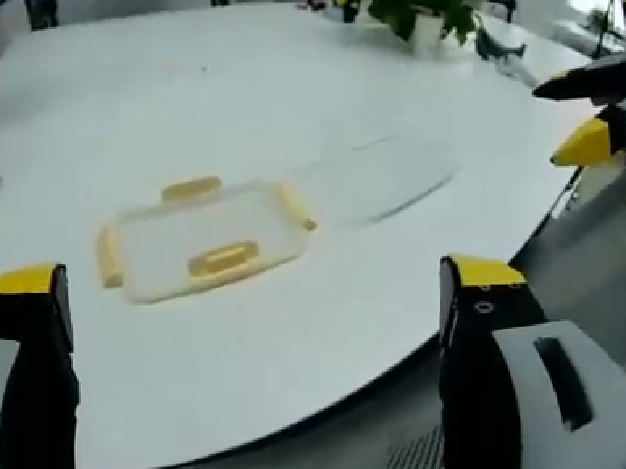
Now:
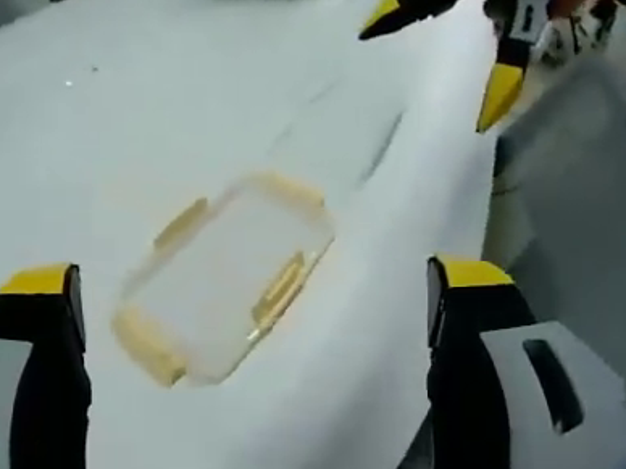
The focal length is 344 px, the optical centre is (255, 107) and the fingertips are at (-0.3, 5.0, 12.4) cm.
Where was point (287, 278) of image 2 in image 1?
[234, 254]
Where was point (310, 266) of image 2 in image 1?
[266, 263]
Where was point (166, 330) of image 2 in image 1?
[126, 253]
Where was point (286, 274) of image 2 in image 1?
[233, 251]
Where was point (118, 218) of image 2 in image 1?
[152, 173]
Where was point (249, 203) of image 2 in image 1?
[252, 199]
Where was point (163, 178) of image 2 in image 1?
[204, 159]
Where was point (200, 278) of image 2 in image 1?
[180, 232]
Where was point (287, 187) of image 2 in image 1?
[287, 201]
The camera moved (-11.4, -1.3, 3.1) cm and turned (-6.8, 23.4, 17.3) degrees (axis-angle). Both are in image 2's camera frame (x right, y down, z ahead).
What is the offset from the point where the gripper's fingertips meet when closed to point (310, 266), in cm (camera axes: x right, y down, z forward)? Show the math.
Match in image 1: (266, 263)
Lens distortion: significant, but it mostly cancels in the depth
Without the rotation = (266, 263) rotated by (6.8, -23.4, -17.3) degrees = (166, 233)
Parallax in x = 166 - 310 = -144 px
Pixels from centre = 166 - 255 = -89 px
Depth = (focal length · move right - pixels from centre · move ahead) / parallax = (344 · (-11.4) - (-89) · 3.1) / (-144) = (-3921.6 - (-275.9)) / (-144) = -3645.7 / (-144) = 25.3 cm
Right of the camera ≈ 4.4 cm
Down from the camera ≈ 12.8 cm
From the fingertips = (right, down, depth) - fingertips = (4.4, 12.8, 25.3) - (-0.3, 5.0, 12.4) = (4.7, 7.8, 12.9) cm
Between the fingers? no
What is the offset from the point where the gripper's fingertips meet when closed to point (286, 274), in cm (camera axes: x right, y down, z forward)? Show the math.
Match in image 1: (233, 251)
Lens distortion: significant, but it mostly cancels in the depth
Without the rotation = (233, 251) rotated by (6.8, -23.4, -17.3) degrees = (129, 237)
Parallax in x = 129 - 286 = -157 px
Pixels from centre = 129 - 255 = -126 px
Depth = (focal length · move right - pixels from centre · move ahead) / parallax = (344 · (-11.4) - (-126) · 3.1) / (-157) = (-3921.6 - (-390.6)) / (-157) = -3531 / (-157) = 22.5 cm
Right of the camera ≈ 2.2 cm
Down from the camera ≈ 12.0 cm
From the fingertips = (right, down, depth) - fingertips = (2.2, 12.0, 22.5) - (-0.3, 5.0, 12.4) = (2.5, 7.0, 10.1) cm
Between the fingers? no
